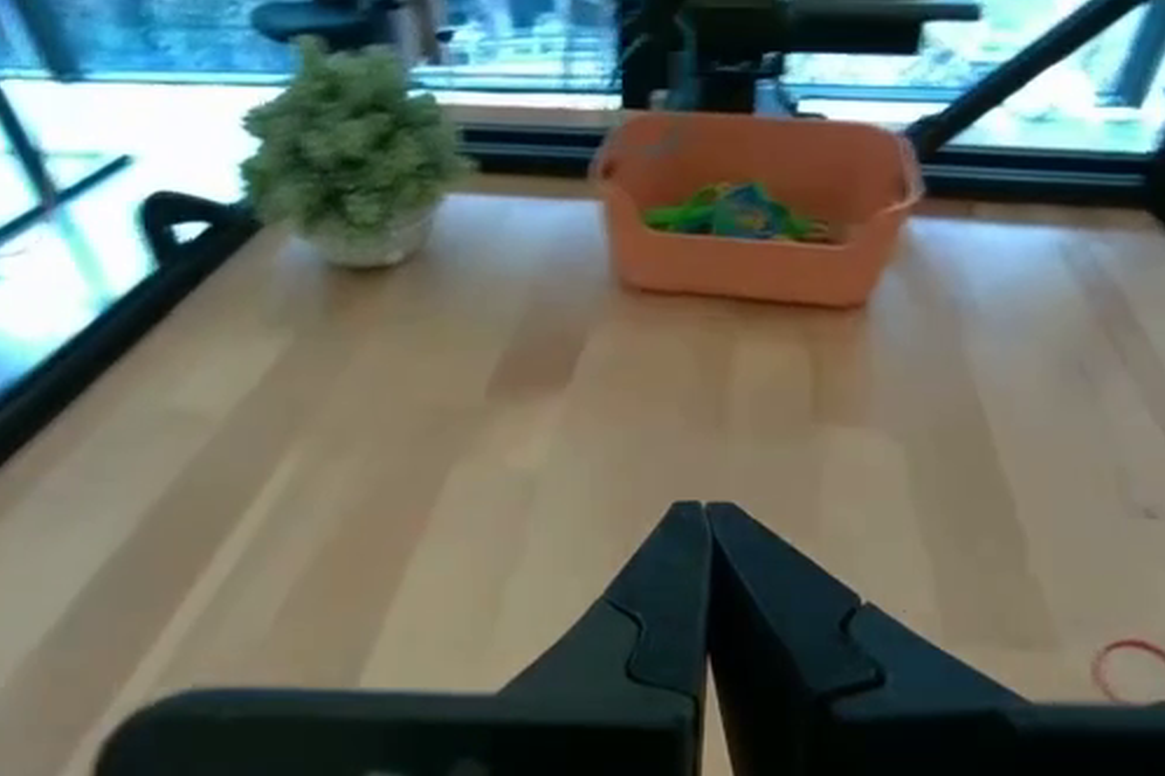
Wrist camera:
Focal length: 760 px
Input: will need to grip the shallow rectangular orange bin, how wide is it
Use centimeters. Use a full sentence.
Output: For the shallow rectangular orange bin, the width is 18.5 cm.
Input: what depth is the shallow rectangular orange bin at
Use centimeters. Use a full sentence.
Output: Relative to the camera, the shallow rectangular orange bin sits at a depth of 56.0 cm.
